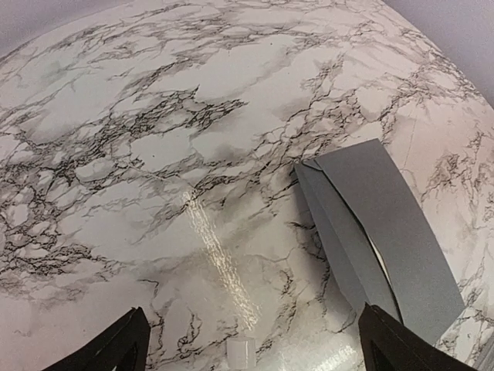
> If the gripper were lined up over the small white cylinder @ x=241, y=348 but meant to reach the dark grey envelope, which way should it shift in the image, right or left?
Right.
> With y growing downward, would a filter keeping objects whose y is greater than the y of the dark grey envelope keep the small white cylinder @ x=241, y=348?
Yes.
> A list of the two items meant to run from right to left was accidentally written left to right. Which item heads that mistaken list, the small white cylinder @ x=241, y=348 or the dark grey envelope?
The small white cylinder.
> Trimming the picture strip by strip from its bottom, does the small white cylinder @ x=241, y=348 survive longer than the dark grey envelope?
No.
